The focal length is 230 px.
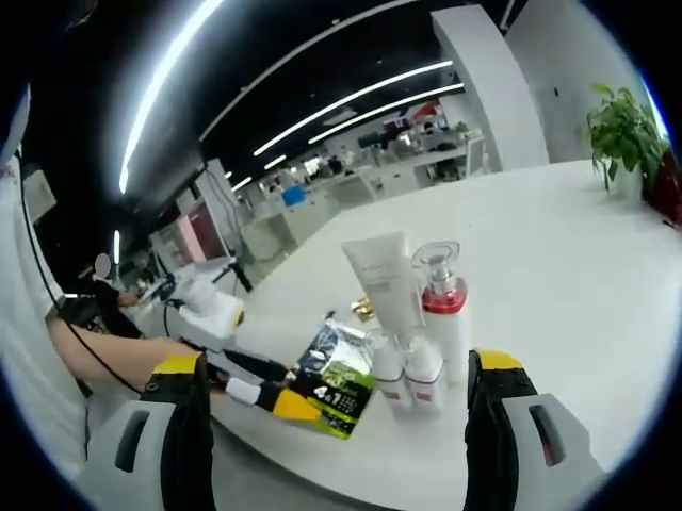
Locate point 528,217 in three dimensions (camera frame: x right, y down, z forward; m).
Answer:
(0.488, -0.100, 0.417)

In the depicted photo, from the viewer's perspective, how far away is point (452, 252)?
15.5 centimetres

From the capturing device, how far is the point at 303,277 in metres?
0.687

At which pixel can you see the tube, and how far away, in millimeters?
(380, 279), 199 millimeters

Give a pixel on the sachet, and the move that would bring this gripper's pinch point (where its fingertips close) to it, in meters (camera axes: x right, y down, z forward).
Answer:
(339,385), offset (-0.008, 0.105, 0.119)

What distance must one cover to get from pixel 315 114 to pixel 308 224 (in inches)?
105.26

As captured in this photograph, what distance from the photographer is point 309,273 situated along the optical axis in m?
0.692

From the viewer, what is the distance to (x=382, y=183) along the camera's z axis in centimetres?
241.1

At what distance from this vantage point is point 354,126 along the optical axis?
4214 millimetres

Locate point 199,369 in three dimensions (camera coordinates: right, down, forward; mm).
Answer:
(-65, 54, 83)

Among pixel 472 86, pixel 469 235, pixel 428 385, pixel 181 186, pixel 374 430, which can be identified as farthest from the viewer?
pixel 472 86

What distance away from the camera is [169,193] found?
61.3 cm

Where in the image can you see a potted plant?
[623,133]

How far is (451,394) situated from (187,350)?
292 millimetres

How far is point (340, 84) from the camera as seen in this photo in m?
3.229

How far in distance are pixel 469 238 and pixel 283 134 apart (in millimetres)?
4891

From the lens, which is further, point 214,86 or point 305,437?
point 214,86

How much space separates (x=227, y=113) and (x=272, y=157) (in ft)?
5.953

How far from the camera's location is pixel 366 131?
13.741ft

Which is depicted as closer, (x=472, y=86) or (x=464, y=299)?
(x=464, y=299)
